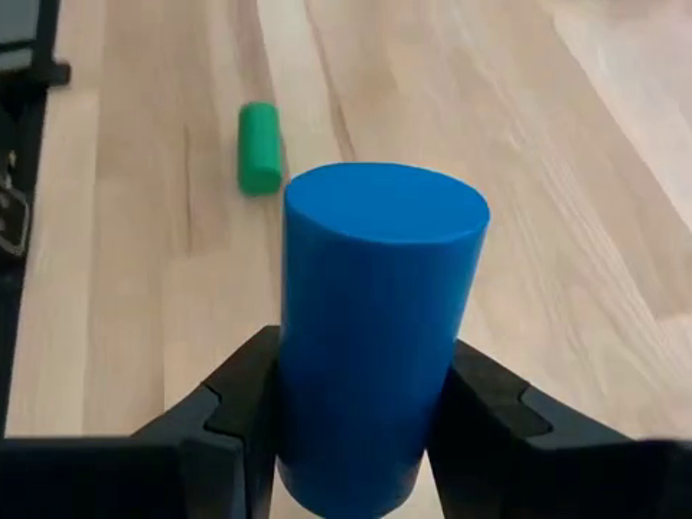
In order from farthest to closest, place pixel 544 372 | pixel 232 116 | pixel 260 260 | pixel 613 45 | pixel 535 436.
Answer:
pixel 613 45 > pixel 232 116 > pixel 260 260 > pixel 544 372 > pixel 535 436

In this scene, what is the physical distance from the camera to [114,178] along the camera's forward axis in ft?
1.08

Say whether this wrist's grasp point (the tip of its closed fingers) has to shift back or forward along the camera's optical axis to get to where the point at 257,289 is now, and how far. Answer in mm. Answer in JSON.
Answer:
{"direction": "forward", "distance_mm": 179}

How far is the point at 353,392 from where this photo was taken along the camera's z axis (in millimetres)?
73

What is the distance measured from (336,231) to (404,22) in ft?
1.31

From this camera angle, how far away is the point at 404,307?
0.217ft

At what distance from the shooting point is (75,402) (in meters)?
0.26

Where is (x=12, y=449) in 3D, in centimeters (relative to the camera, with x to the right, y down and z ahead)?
(-2.6, 1.5, 3.4)

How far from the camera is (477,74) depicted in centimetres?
37.4

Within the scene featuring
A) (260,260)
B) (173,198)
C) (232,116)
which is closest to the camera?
(260,260)

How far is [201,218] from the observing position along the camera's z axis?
12.34 inches

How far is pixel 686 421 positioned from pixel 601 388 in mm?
41

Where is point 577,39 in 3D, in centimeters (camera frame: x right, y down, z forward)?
(18.4, -17.6, 39.0)

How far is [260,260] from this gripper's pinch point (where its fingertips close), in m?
0.20

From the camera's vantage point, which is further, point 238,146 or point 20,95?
point 20,95

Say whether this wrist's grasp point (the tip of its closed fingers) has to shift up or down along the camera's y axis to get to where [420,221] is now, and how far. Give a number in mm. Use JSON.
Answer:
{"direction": "up", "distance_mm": 25}

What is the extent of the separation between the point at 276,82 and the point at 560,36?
0.23 meters

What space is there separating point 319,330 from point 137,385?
0.23 metres

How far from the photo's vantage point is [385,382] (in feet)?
0.24

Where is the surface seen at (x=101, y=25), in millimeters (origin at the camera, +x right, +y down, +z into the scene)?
(-226, -217, 414)

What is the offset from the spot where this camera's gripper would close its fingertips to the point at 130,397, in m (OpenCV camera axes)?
(-0.124, 0.059, 0.147)

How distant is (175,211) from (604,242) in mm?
279

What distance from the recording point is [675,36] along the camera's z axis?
389mm

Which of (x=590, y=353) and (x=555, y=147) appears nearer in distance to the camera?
(x=590, y=353)

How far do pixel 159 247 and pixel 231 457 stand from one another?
0.27 meters

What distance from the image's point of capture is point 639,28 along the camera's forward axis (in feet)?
1.29

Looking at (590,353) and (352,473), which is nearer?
(352,473)
